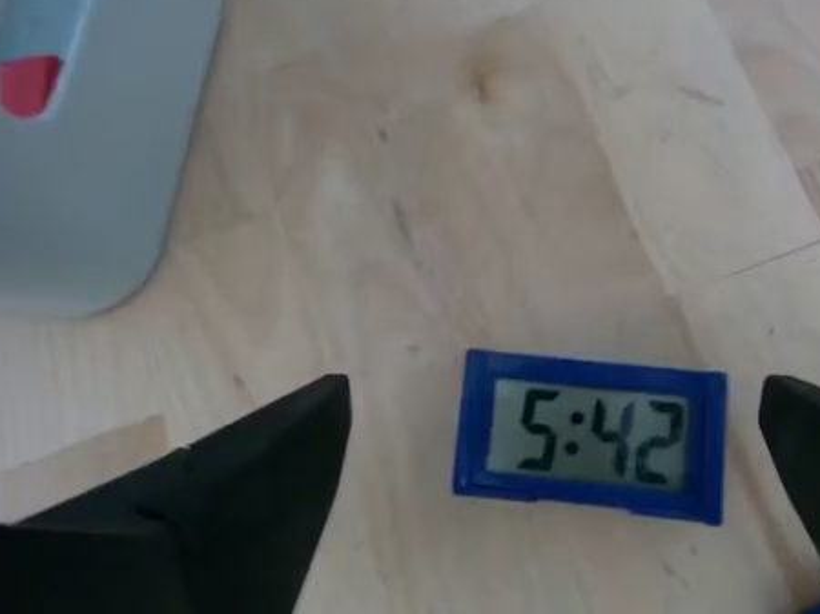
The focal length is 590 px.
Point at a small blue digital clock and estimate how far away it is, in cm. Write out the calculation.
Location: (591, 438)
Endpoints: (458, 424), (722, 449)
Apparent size = sqrt((722 - 458)^2 + (449 - 424)^2) = 265 px
True size ≈ 6.2 cm
Depth = focal length * true size / apparent size = 590 * 6.2 / 265 = 13.8 cm
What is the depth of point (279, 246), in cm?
17.7
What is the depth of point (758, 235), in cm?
16.5
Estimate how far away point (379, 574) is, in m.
0.15
